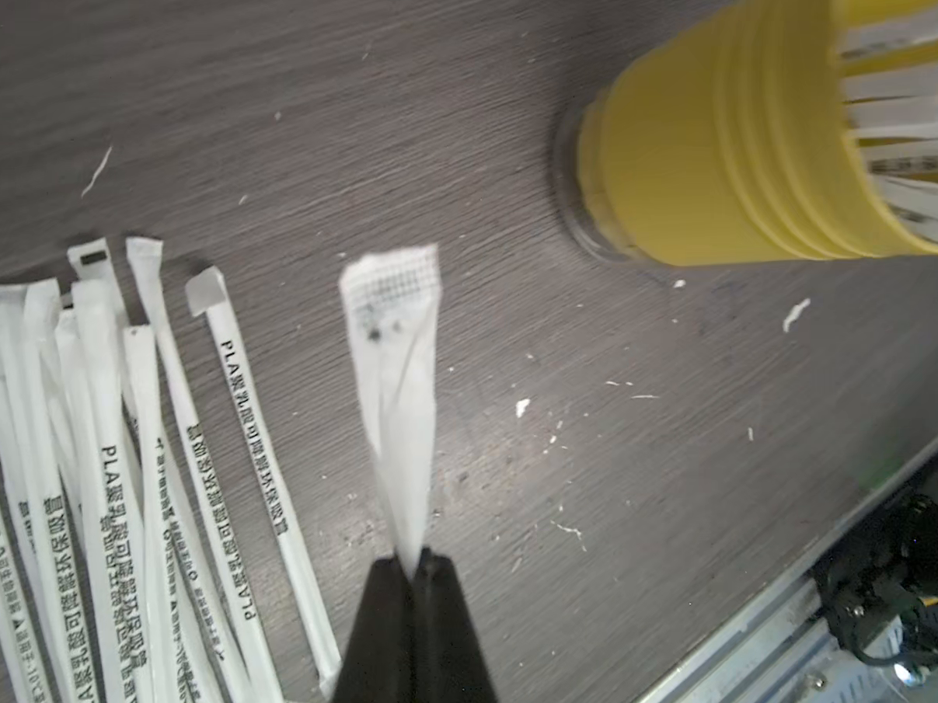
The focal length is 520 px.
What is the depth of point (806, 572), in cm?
37.5
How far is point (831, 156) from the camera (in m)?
0.169
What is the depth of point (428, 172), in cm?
28.0
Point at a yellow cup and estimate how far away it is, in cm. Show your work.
Location: (716, 168)
Edge pixels: (728, 7), (885, 255)
Apparent size = sqrt((885 - 728)^2 + (255 - 7)^2) = 294 px
True size ≈ 10.4 cm
Depth = focal length * true size / apparent size = 520 * 10.4 / 294 = 18.4 cm
